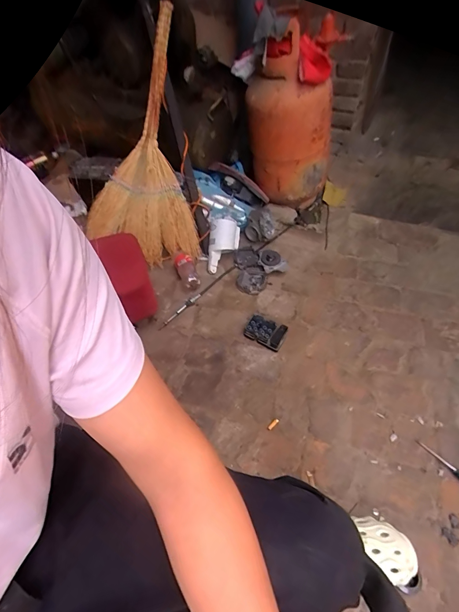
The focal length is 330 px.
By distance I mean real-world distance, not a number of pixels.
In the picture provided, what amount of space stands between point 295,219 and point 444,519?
1.10 m

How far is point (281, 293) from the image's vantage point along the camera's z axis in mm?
1147

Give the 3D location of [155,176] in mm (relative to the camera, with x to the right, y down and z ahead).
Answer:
(-262, -460, 1158)

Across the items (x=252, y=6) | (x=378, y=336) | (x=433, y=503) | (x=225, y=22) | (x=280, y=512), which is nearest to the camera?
(x=280, y=512)

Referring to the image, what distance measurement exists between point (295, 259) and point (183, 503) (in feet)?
3.43

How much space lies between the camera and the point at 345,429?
2.832ft

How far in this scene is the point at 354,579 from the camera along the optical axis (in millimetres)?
303

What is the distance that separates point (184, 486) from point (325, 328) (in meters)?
0.85

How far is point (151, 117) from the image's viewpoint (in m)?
1.09

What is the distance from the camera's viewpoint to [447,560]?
68.7 centimetres

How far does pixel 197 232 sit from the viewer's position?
4.131ft

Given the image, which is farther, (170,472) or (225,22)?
(225,22)

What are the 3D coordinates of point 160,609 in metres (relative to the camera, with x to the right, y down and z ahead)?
(-0.067, 0.295, 0.317)

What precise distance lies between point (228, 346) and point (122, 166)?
0.74 m

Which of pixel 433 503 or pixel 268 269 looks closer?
pixel 433 503

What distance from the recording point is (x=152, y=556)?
325 mm

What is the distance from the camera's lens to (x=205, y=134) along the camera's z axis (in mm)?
1272

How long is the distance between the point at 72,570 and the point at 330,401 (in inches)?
28.53

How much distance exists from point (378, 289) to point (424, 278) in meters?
0.16

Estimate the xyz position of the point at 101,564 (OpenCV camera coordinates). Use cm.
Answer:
(-13.0, 26.4, 33.4)

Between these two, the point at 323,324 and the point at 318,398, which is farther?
the point at 323,324

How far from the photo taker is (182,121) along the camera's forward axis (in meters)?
1.20

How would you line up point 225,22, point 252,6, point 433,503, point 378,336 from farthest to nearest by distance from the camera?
point 225,22 > point 252,6 > point 378,336 > point 433,503
